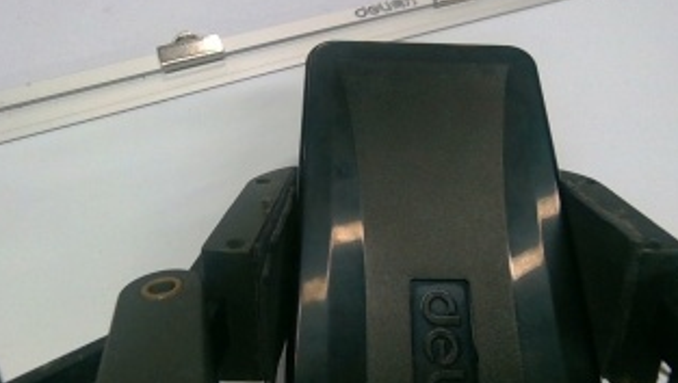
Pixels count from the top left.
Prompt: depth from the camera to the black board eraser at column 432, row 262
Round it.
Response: 3 inches

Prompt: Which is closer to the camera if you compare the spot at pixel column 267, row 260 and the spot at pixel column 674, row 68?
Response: the spot at pixel column 267, row 260

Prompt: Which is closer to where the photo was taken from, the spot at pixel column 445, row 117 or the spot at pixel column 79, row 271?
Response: the spot at pixel column 445, row 117

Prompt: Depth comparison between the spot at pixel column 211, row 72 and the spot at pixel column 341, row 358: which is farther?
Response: the spot at pixel column 211, row 72

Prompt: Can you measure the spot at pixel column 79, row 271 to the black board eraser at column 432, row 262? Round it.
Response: 3 inches

